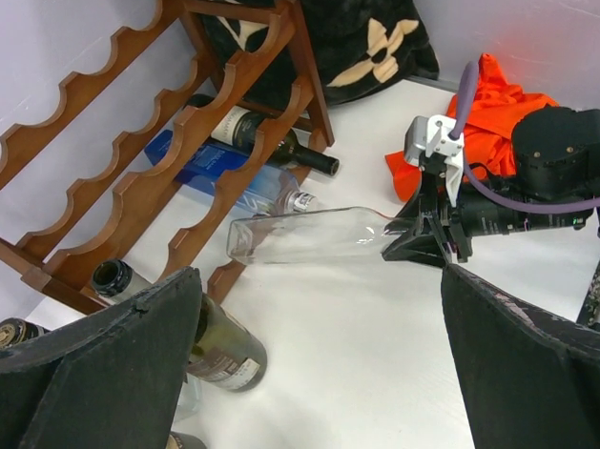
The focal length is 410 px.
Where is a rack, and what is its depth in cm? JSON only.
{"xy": [58, 275], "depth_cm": 36.3}
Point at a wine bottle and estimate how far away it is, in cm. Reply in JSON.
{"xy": [227, 356], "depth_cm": 43.1}
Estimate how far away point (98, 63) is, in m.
0.621
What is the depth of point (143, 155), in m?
0.702
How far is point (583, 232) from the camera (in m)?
0.555
